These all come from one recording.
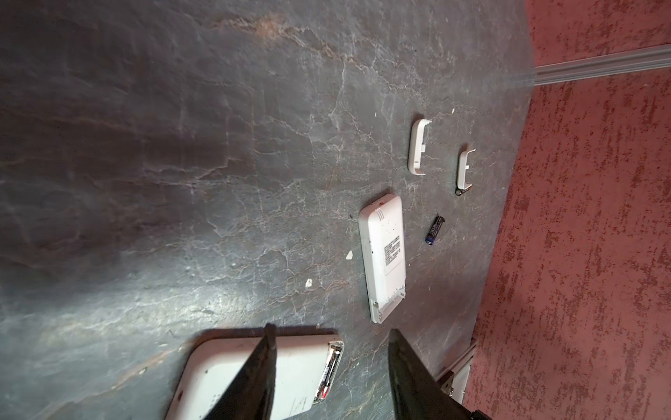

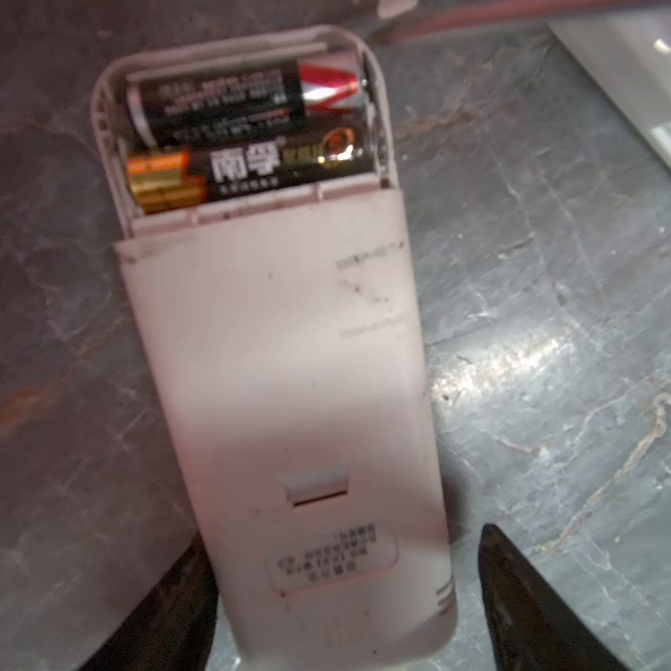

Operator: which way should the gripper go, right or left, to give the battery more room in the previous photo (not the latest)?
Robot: Left.
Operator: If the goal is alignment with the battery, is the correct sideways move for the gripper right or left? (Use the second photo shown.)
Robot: Left.
